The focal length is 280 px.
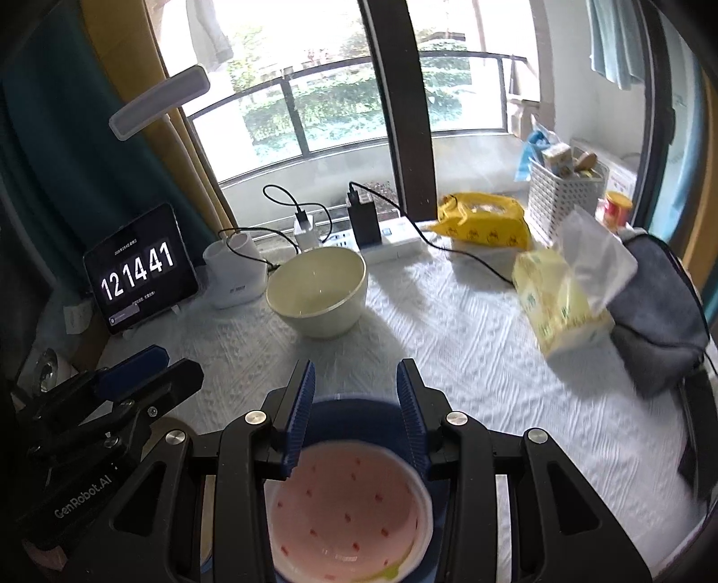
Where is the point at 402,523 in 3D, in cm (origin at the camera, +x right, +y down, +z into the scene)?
(3.6, 17.8, 15.6)

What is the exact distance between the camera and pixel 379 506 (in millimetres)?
172

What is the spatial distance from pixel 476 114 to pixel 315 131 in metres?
1.187

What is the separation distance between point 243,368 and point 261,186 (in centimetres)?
176.5

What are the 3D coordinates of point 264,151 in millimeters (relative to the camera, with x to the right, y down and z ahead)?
(-639, -996, 1685)

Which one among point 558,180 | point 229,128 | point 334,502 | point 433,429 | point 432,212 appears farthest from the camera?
point 229,128

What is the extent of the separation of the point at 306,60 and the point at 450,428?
1.946 metres

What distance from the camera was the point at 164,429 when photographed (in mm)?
231

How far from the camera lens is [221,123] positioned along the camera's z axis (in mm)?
1484

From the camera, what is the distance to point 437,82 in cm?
142.7

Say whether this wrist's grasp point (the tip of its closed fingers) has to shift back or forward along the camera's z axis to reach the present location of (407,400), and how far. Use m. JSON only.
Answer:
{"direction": "back", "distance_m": 0.034}

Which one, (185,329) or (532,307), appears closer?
(532,307)

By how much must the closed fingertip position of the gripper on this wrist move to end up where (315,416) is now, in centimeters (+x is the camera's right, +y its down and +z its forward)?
(-2.9, 5.0, 4.9)

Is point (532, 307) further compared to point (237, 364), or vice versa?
point (237, 364)

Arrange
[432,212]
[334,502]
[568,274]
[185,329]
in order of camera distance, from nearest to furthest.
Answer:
[334,502] < [568,274] < [185,329] < [432,212]

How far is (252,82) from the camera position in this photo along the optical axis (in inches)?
51.59

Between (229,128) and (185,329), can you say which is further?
(229,128)

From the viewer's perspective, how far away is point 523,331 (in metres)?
0.265

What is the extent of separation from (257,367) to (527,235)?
389mm

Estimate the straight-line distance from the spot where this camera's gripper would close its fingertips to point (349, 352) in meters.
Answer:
0.178

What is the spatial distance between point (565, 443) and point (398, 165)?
510 mm

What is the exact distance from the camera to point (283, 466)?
0.065 metres

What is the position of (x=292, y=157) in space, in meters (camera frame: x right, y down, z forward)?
(-0.430, -0.936, 1.714)

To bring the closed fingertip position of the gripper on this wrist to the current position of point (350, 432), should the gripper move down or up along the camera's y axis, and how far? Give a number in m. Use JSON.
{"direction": "down", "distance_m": 0.062}

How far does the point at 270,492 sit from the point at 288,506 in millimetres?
24

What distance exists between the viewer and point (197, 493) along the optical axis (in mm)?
54

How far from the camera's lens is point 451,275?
1.155 feet
